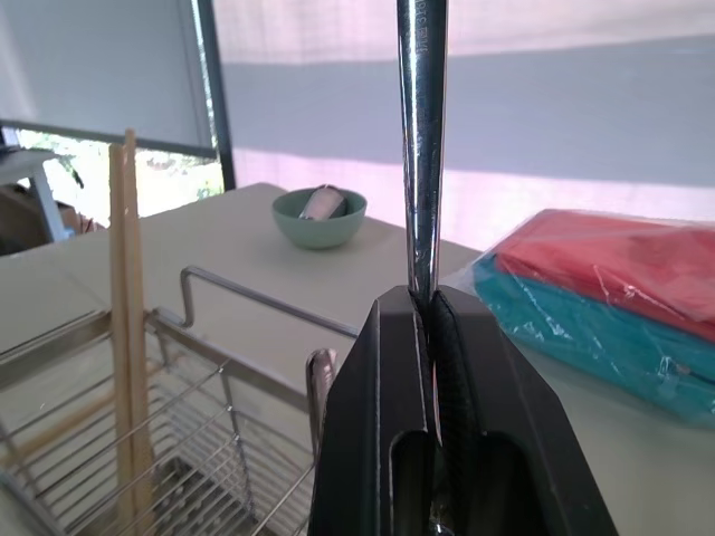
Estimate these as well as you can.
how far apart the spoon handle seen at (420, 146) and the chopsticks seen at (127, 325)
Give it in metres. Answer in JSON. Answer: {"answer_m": 0.202}
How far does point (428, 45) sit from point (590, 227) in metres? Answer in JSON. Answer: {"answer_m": 0.420}
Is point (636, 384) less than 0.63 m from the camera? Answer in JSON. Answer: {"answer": true}
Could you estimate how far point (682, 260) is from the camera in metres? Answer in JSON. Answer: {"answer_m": 0.371}
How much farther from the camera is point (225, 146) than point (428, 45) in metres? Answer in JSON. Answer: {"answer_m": 1.083}
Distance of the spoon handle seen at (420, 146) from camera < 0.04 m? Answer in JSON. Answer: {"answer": false}
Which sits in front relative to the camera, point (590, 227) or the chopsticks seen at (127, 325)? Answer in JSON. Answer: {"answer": "chopsticks seen at (127, 325)"}
